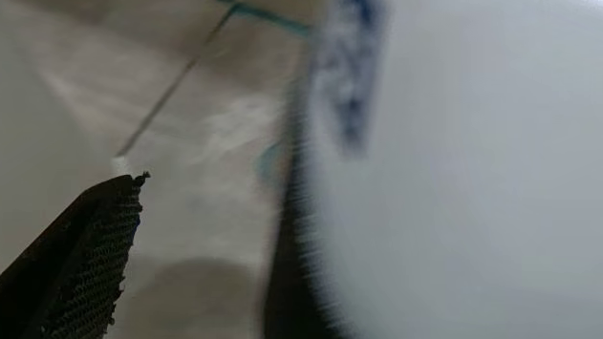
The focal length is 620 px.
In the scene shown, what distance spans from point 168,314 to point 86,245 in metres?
0.18

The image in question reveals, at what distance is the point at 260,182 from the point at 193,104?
2.57 inches

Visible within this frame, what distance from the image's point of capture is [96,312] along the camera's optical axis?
101 millimetres

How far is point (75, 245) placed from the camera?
0.10m

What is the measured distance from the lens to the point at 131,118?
0.34 m

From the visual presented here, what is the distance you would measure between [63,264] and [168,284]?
192 millimetres

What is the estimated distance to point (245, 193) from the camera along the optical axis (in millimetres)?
318

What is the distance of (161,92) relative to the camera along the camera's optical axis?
1.170 ft

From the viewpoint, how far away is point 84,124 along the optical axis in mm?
333

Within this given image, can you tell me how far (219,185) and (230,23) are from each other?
0.421 ft

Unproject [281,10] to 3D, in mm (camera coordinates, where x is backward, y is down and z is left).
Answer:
(-402, -100, 13)

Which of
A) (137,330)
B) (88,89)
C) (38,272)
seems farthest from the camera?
(88,89)

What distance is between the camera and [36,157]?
31.1 cm

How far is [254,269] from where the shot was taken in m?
0.29

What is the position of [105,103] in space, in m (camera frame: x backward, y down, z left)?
(-0.346, -0.035, 0.107)

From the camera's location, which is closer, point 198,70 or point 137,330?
point 137,330

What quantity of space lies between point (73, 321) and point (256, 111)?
271mm

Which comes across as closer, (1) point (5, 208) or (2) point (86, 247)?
(2) point (86, 247)

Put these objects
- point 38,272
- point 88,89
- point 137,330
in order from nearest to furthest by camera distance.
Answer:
point 38,272 < point 137,330 < point 88,89

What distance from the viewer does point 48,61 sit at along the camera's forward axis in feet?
1.18

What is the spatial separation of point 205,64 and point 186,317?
0.16 meters

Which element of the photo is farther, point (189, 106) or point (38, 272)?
point (189, 106)

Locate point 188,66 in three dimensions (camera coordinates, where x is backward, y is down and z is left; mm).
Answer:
(-372, -60, 66)
